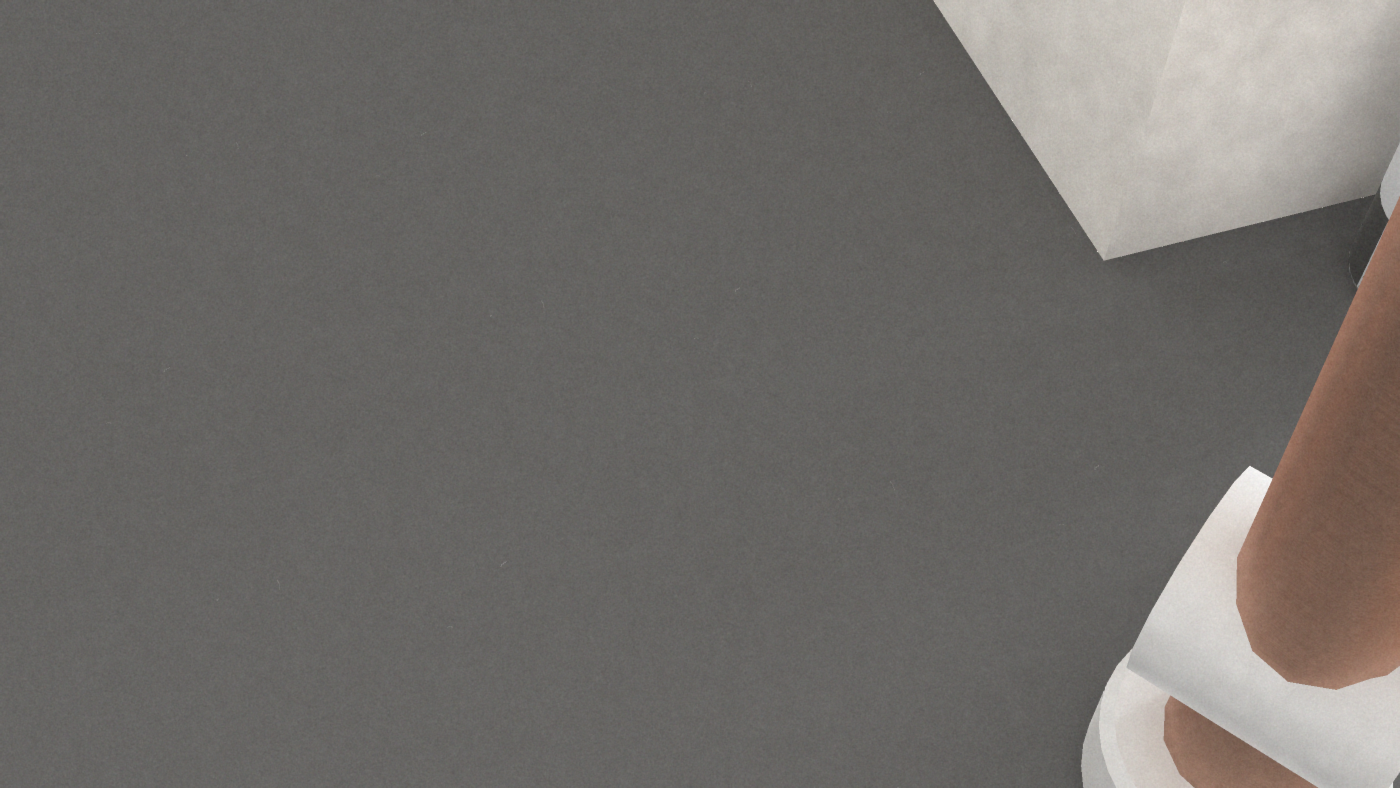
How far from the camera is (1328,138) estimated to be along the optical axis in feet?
2.368

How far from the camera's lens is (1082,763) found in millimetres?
585

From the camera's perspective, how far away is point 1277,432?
68.2 cm

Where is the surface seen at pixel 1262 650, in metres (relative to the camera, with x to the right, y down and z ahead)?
(0.150, 0.068, 0.484)

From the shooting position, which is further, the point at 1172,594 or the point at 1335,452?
the point at 1172,594

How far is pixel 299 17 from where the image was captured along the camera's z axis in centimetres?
80.8

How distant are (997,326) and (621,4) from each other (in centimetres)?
24.1

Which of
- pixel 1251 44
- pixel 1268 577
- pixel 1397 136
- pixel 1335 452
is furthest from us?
pixel 1397 136

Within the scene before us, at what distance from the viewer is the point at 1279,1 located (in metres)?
0.648

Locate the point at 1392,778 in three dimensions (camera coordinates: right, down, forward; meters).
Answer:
(0.182, 0.101, 0.477)

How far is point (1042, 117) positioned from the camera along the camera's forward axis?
0.755 m

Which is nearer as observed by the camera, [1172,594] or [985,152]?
[1172,594]

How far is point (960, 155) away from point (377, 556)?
306 millimetres

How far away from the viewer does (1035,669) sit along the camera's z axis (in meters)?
0.614

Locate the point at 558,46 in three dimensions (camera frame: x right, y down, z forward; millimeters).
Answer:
(-63, -154, 802)

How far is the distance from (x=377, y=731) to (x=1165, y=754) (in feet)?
0.819

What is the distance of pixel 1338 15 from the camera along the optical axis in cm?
66.5

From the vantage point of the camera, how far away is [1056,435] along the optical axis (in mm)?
677

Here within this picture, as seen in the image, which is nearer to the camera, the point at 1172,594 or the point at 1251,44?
the point at 1172,594

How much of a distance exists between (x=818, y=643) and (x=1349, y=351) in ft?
0.868

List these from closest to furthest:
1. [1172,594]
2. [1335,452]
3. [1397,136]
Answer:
1. [1335,452]
2. [1172,594]
3. [1397,136]

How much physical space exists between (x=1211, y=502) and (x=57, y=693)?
406 mm

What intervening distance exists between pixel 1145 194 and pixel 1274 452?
112 mm
